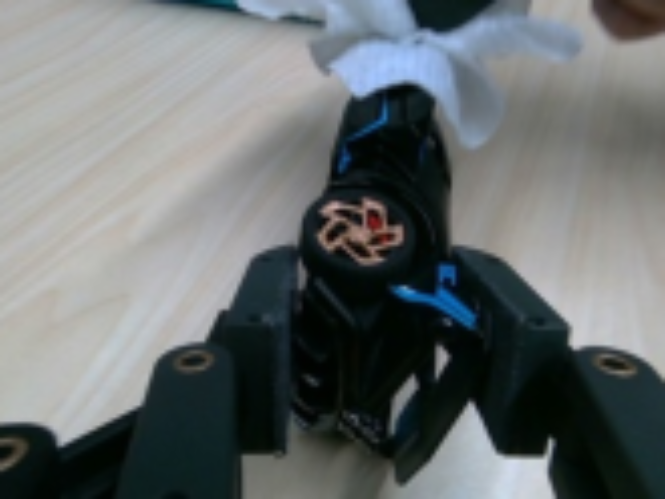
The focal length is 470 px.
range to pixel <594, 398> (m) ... 0.060
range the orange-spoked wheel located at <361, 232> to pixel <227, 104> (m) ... 0.164
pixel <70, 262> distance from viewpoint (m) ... 0.161
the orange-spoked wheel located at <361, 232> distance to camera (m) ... 0.085
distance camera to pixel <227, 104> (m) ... 0.225
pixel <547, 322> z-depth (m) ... 0.069
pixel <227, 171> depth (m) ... 0.195
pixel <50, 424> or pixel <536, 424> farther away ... pixel <50, 424>
